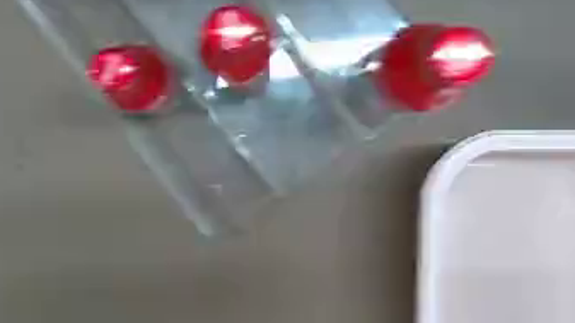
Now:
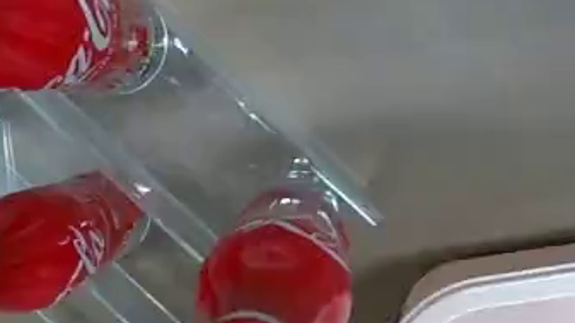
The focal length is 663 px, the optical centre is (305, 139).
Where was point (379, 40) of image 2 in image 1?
out of view
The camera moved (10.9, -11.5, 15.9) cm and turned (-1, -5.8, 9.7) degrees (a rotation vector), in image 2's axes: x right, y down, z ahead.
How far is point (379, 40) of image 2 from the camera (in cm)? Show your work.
Same point in image 1: out of view, so can't triangulate
Estimated depth ≈ 46.3 cm
